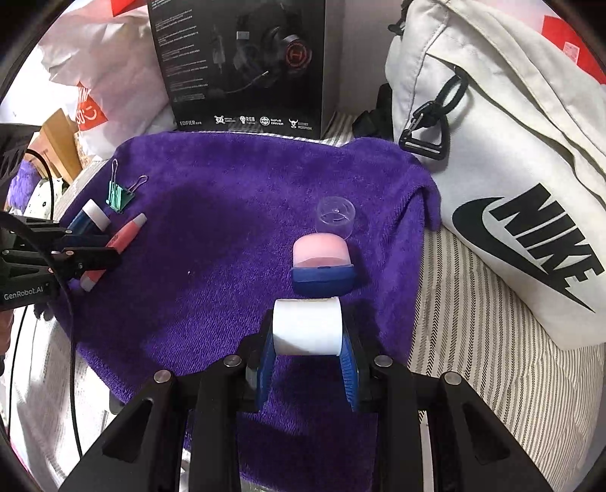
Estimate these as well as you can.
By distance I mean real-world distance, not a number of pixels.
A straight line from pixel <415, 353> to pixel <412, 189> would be 10.2 centimetres long.
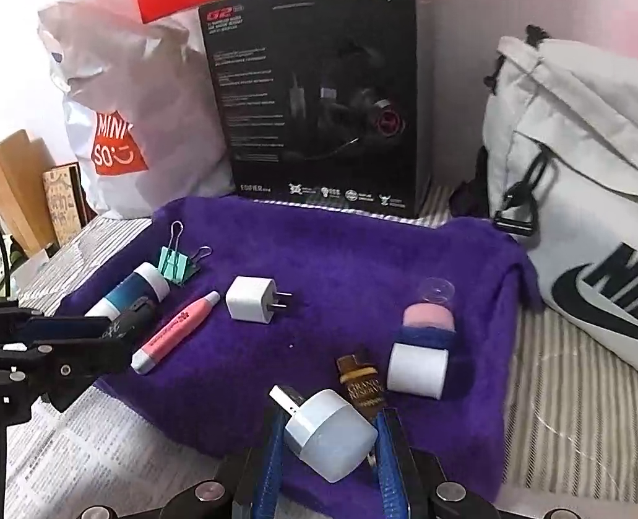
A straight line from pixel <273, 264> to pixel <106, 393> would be 17.4 centimetres long.
